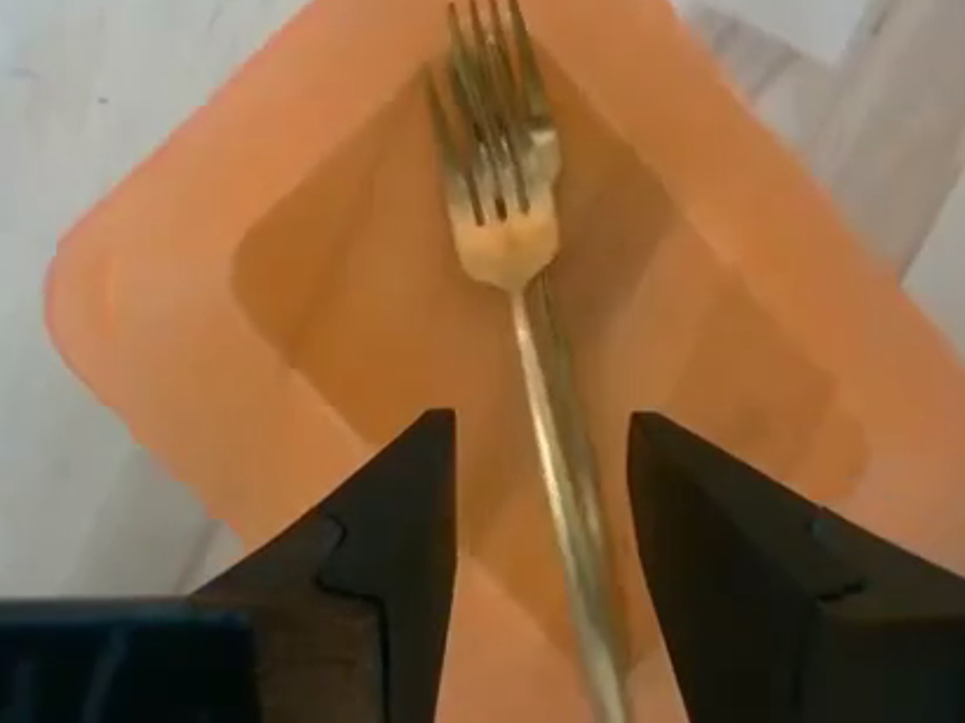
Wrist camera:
**What's the remaining forward stroke to the orange bin at <306, 282> (cm)? Reply in plain English.**
Depth-wise, along the approach, the orange bin at <306, 282> lies in front of the fingers by 10.0 centimeters.

**Should you shift left or right to be lined up with the orange bin at <306, 282>? Reply in plain English.**
To reach the orange bin at <306, 282>, the hand has to go left.

**Quick one: fingertip distance to the gold fork at <513, 266> (cm)? Reply in plain English.**
The straight-line distance between the gripper tips and the gold fork at <513, 266> is 9.4 centimeters.

